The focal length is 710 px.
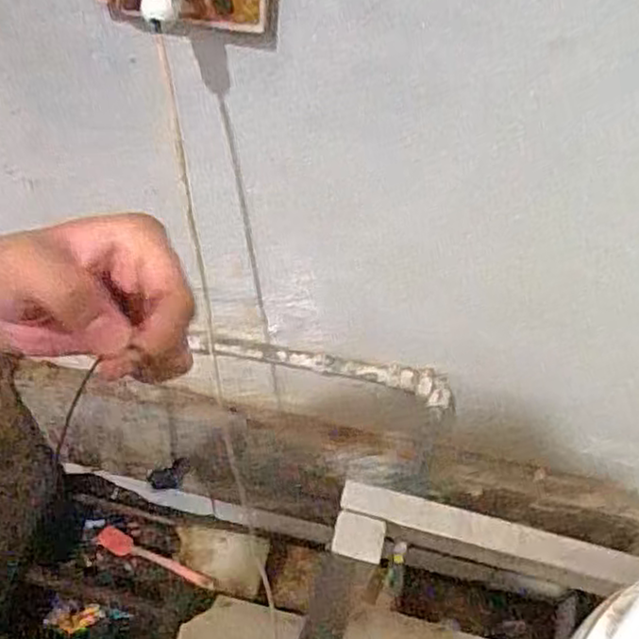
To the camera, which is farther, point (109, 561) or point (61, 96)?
point (109, 561)

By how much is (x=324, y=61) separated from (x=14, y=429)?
2.855ft

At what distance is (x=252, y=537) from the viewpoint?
150.9 centimetres

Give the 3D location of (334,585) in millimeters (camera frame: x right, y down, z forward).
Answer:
(31, 538, 1386)

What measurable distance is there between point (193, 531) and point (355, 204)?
0.928 m

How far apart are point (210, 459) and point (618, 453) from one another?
2.244 feet

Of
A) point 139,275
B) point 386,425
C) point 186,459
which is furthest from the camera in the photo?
point 186,459

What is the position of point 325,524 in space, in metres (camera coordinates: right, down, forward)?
(0.012, 0.424, 1.433)

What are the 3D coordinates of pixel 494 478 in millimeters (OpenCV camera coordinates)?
(285, 263, 1177)

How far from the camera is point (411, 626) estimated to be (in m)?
0.729

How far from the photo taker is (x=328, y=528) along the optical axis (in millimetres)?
1455

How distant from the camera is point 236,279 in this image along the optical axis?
3.204 ft

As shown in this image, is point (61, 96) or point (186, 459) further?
point (186, 459)

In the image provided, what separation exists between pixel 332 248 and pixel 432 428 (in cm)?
36.4

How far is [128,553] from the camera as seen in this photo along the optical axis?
60.29 inches

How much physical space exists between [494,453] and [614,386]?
0.208 meters

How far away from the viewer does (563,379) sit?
3.470 feet

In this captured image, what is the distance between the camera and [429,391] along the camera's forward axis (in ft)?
3.409

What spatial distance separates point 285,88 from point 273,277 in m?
0.262

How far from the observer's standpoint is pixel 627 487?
3.710ft

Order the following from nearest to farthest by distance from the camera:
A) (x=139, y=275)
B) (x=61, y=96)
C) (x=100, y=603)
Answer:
(x=139, y=275)
(x=61, y=96)
(x=100, y=603)

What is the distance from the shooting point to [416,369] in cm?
104.3

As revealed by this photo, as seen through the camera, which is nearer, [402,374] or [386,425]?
[402,374]
